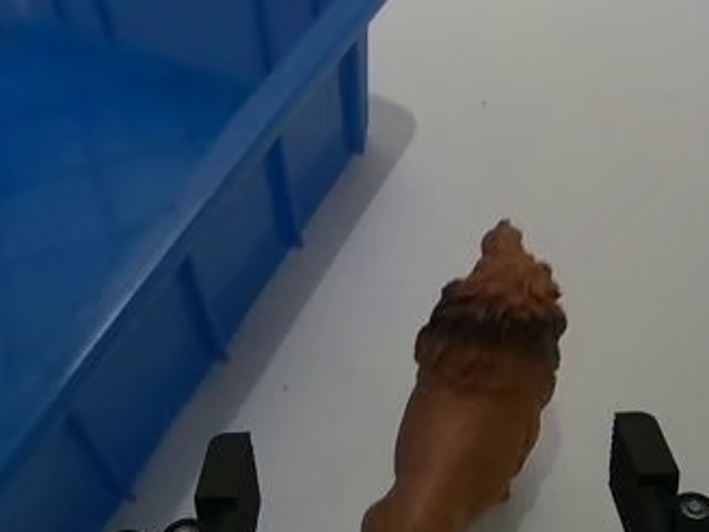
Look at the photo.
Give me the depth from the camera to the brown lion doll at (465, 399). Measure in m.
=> Approx. 0.187 meters.
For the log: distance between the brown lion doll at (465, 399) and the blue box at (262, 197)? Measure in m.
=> Approx. 0.091 meters.
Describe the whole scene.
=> A brown figure that looks like a toy animal with a shaggy, dark-banded mane lies on a white surface, partly cut off by the bottom edge of the photo. To its left is a blue plastic bin with ribbed sides, also only partly in view. Two black gripper fingers show at the bottom, one on each side of the figure.
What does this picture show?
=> It shows a brown toy animal figure between two black gripper fingers, next to a blue plastic bin on a white surface.
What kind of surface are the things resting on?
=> They are resting on a plain, smooth white surface.
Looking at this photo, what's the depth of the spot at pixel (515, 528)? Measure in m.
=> Approx. 0.222 meters.
